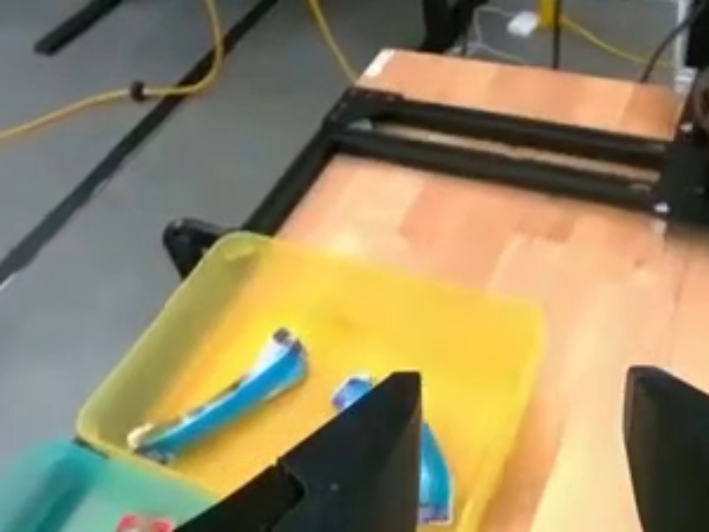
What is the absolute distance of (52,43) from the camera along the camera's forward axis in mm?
2972

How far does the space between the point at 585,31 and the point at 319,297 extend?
210.9 centimetres

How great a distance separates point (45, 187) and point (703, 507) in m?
2.451

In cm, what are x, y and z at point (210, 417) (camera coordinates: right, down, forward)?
(-9.4, 10.2, 52.2)

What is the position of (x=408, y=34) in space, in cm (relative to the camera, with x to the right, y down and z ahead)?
(19.0, -78.9, 259.2)

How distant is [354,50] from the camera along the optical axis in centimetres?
257.2

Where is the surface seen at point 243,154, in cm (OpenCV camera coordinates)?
(-31.5, -32.5, 227.0)

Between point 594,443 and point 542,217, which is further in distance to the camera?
point 542,217

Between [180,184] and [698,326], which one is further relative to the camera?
[180,184]

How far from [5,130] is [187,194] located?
2.657 feet

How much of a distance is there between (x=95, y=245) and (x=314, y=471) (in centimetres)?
214.0

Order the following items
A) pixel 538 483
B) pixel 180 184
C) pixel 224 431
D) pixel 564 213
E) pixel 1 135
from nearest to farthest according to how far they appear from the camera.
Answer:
pixel 538 483 < pixel 224 431 < pixel 564 213 < pixel 180 184 < pixel 1 135

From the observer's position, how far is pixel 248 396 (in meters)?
0.530

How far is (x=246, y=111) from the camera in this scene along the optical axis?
2.431 m

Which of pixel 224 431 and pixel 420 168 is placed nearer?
pixel 224 431

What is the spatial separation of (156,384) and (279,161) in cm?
171.9

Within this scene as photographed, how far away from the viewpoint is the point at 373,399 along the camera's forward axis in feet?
0.308

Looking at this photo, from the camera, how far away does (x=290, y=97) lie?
2440mm

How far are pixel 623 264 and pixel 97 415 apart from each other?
393 mm

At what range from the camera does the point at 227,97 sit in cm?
250.7

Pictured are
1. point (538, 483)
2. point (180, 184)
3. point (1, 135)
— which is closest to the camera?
point (538, 483)

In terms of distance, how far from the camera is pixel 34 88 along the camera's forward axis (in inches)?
108.98

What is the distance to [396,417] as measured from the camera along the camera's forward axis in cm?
8.7
